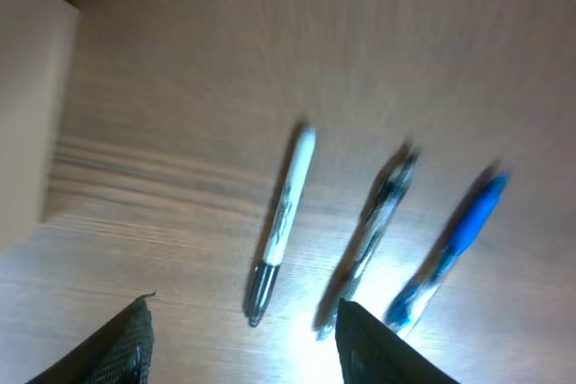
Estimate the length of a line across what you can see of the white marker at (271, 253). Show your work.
Physical size ≈ 13.9 cm
Edge pixels: (249, 325), (312, 127)
Apparent size = √((312 − 249)² + (325 − 127)²) = 208 px
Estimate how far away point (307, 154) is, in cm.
20.6
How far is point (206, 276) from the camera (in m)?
0.23
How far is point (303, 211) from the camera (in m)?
0.22
